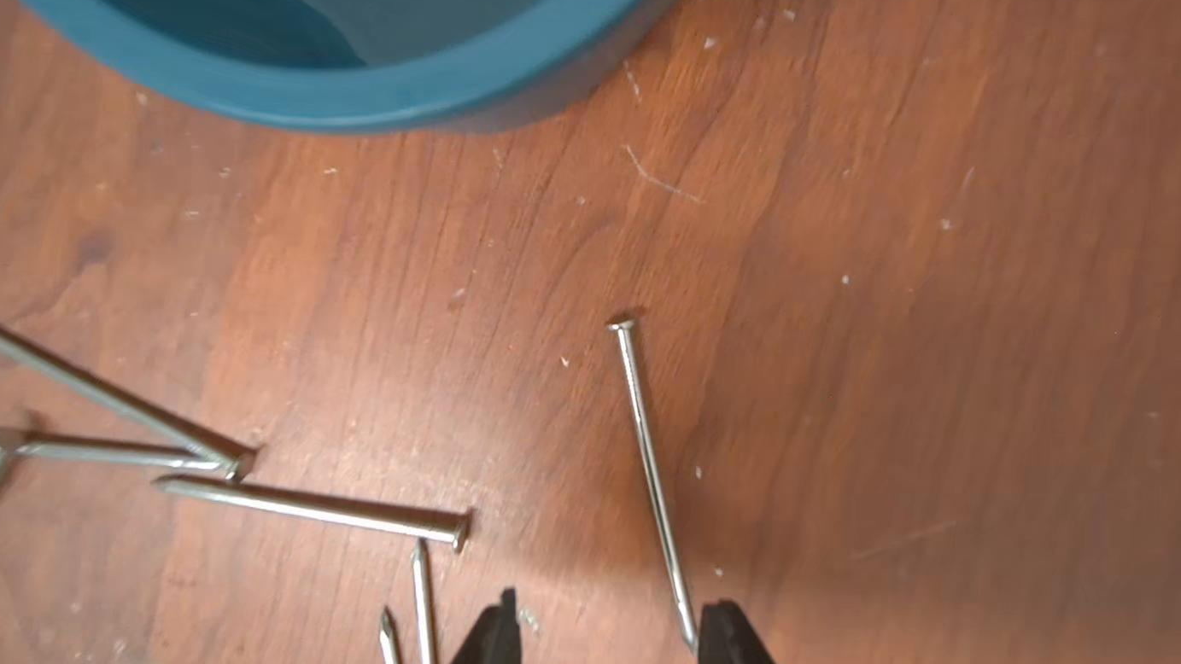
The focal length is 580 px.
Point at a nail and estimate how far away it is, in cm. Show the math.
Pixel: (622, 328)
Edges: (620, 319), (696, 638)
Span in pixels = sqrt((696 - 620)^2 + (638 - 319)^2) = 328 px
True span: about 7.1 cm
Depth = focal length * true span / span in pixels = 580 * 7.1 / 328 = 12.6 cm
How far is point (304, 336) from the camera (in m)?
0.13
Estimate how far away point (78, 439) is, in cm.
13.2
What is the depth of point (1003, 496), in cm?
12.9
